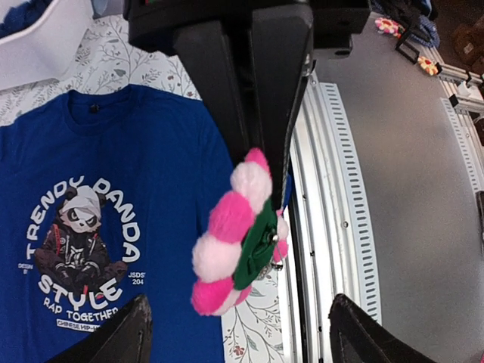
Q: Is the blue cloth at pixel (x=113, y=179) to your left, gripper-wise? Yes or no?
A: yes
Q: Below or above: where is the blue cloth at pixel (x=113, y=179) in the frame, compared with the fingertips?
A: above
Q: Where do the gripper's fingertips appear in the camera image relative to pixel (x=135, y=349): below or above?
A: above
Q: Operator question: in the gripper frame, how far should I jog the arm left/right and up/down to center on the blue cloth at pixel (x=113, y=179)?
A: 0.202 meters to the left, 0.075 meters down
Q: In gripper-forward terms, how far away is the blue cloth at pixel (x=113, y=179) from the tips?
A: 0.279 meters
